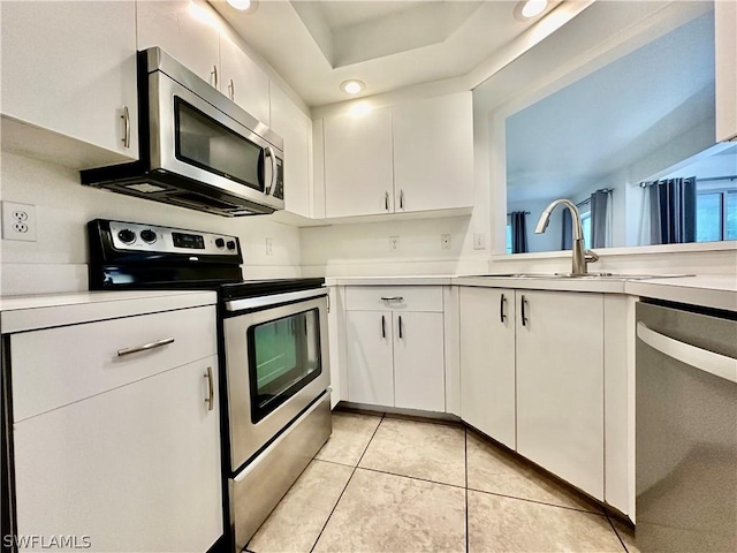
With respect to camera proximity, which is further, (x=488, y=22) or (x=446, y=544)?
(x=488, y=22)

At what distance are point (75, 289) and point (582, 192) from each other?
2.66 m

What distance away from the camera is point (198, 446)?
35.0 inches

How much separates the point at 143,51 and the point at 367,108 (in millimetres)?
1424

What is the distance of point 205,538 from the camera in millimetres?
905

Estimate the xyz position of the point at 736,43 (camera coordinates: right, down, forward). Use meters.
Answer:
(0.99, -0.63, 0.81)

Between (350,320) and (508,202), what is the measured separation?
143cm

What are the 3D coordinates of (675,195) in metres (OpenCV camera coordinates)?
(1.41, -0.37, 1.38)

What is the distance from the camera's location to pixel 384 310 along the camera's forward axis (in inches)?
74.8

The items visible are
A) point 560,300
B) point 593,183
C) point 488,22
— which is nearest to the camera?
point 560,300

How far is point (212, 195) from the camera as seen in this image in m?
1.33

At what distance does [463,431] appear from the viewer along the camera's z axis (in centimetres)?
180

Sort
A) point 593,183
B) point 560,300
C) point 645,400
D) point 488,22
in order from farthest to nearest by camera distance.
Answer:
point 593,183 → point 488,22 → point 560,300 → point 645,400

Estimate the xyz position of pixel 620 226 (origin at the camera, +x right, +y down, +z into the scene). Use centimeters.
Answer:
(134, -27, 160)

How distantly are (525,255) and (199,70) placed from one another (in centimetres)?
201

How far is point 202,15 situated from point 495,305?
1.84 metres

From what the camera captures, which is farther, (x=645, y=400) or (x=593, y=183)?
(x=593, y=183)

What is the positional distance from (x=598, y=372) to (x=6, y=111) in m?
1.88

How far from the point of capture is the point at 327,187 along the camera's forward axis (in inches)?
87.7

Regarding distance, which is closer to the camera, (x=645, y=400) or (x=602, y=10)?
(x=645, y=400)

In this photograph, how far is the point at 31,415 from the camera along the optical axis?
54 cm

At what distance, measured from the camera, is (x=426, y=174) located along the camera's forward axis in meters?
2.04

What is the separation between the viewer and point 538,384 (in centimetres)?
129
